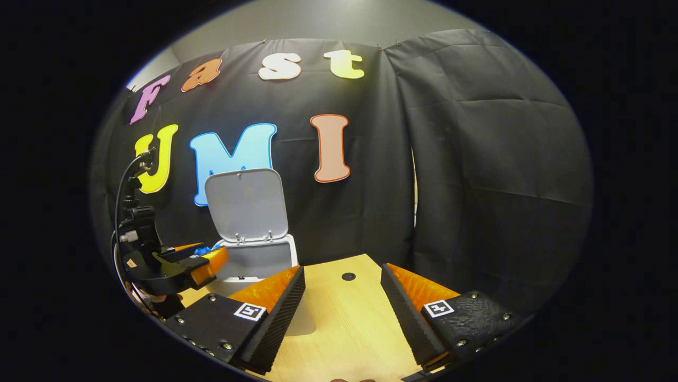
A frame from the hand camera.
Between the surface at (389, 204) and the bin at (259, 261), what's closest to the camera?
It's the bin at (259, 261).
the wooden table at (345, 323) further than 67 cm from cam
no
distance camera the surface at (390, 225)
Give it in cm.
I'd estimate 72 cm.
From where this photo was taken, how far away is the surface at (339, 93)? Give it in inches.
Its depth is about 24 in.
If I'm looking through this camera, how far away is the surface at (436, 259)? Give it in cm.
Close to 58 cm.
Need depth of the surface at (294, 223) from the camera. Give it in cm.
I'd estimate 63 cm.
